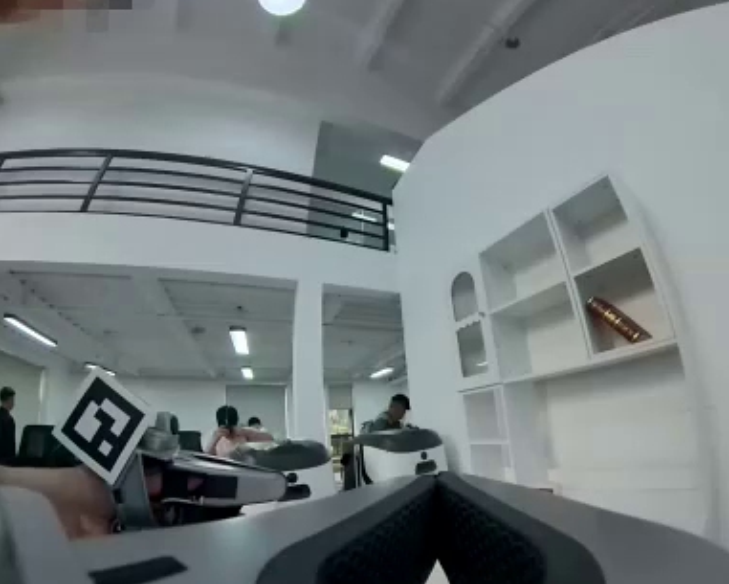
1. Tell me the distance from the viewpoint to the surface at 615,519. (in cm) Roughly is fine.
4 cm
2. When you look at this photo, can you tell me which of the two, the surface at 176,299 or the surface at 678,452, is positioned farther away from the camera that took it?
The surface at 176,299
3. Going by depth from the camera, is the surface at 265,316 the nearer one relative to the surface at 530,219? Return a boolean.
False
